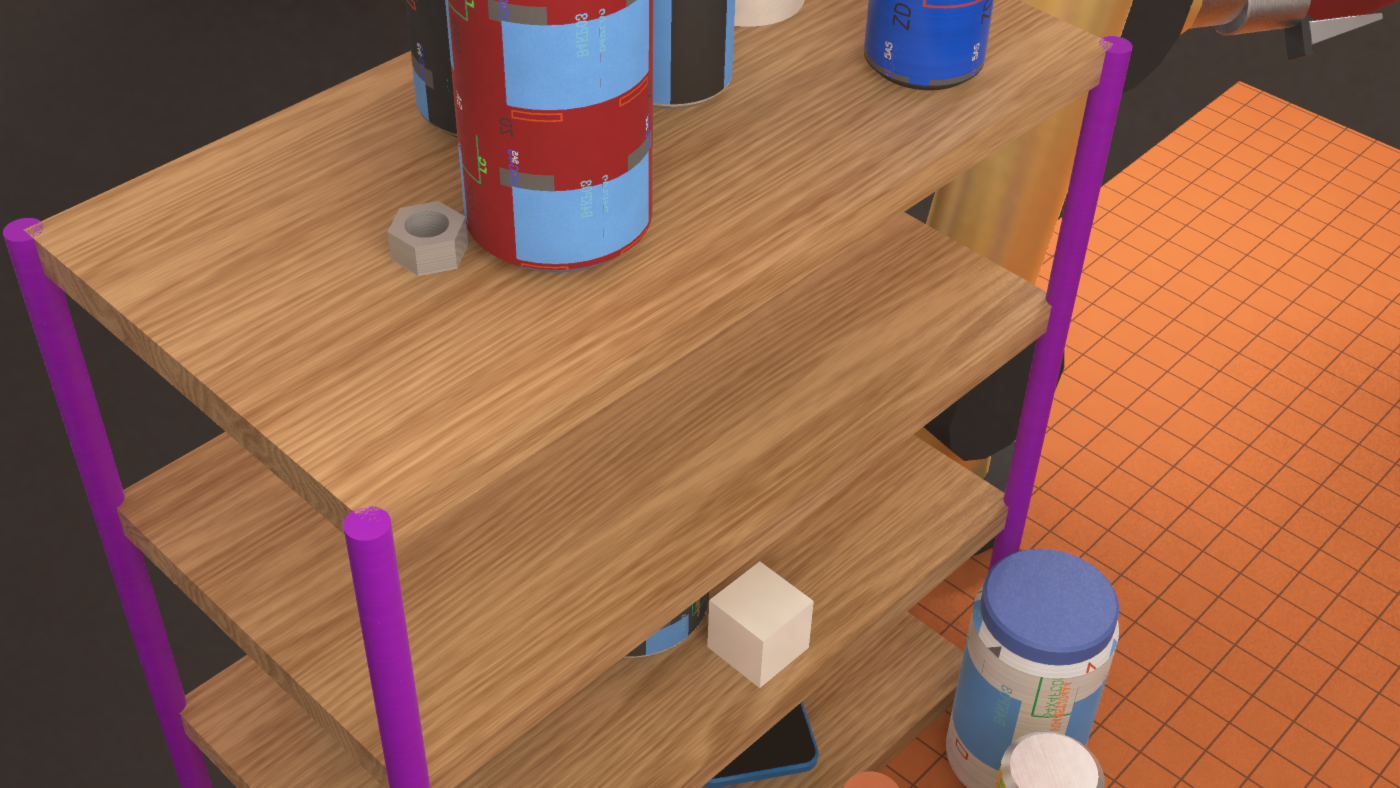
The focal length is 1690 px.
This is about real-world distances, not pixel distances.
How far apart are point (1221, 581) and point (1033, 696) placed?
0.275 meters

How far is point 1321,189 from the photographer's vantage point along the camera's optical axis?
147.9 cm

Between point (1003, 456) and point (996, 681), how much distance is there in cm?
27.0

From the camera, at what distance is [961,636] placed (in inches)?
43.43

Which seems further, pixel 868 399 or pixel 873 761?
pixel 873 761

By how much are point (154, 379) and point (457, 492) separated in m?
1.783

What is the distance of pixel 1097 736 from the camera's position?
3.436 feet

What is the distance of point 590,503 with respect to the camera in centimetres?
75.1

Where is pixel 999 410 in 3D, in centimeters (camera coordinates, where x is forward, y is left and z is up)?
(107.5, -19.0, -1.0)

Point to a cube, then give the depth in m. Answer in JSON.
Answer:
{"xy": [759, 624], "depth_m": 0.845}

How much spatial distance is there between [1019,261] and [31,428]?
1.548 m

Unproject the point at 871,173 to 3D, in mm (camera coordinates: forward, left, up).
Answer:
(685, -69, 89)

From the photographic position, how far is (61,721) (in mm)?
1828

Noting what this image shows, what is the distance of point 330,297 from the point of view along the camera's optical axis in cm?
62.0

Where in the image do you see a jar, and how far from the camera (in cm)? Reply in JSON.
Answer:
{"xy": [1031, 658], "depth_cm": 91.5}

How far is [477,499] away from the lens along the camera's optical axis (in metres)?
0.751

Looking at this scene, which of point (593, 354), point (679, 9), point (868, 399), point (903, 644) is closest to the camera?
point (593, 354)

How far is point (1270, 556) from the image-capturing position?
1.161 meters

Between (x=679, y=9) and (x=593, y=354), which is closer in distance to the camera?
(x=593, y=354)
